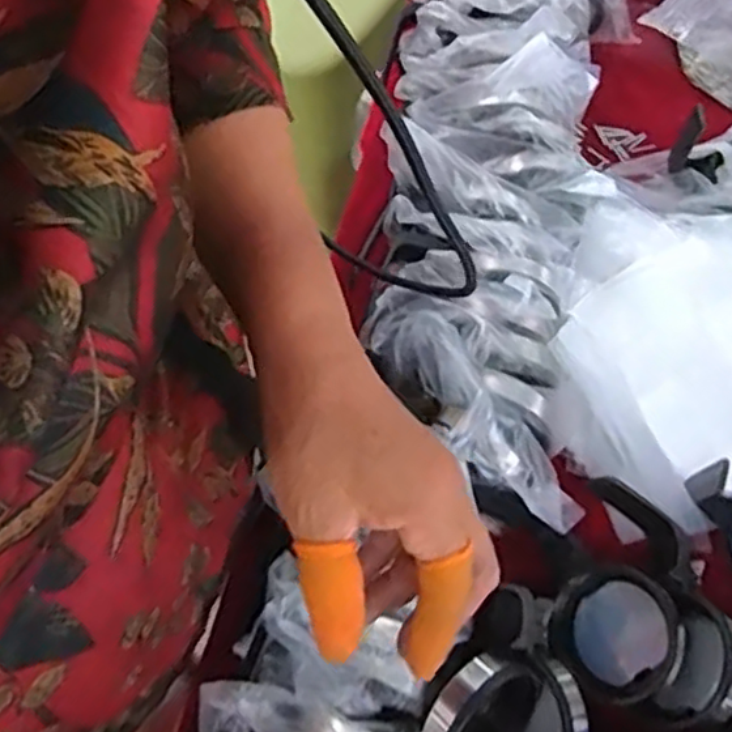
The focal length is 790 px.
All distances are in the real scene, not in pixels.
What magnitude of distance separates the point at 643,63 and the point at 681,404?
0.973ft

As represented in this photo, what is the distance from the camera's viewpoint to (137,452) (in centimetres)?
32.0

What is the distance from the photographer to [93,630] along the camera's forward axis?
0.313m

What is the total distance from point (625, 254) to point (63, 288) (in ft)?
1.437

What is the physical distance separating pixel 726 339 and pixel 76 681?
1.406 ft

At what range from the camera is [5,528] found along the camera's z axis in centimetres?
22.2

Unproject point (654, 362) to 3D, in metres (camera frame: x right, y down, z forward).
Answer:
(0.190, -0.003, 0.524)

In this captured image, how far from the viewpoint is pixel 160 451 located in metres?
0.326

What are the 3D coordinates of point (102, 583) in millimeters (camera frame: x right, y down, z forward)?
(-101, 83, 312)

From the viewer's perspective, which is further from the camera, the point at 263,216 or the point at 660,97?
the point at 660,97

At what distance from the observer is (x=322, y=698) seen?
0.392m

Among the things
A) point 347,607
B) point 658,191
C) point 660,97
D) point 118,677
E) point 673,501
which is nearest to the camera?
point 347,607

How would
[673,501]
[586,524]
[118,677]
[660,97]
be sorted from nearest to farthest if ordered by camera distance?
[118,677], [673,501], [586,524], [660,97]

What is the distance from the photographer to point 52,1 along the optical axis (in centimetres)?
19.4

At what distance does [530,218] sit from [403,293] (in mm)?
99

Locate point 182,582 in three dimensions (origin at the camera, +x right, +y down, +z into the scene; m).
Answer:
(-0.080, 0.094, 0.354)

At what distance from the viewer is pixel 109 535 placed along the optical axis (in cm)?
31.2

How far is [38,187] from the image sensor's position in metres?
0.192

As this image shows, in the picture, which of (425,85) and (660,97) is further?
(660,97)

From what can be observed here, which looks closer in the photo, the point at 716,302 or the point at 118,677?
the point at 118,677

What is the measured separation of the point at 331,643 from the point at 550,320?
25.3 cm

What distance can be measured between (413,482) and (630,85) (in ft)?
1.561

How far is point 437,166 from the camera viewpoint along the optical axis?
1.626ft
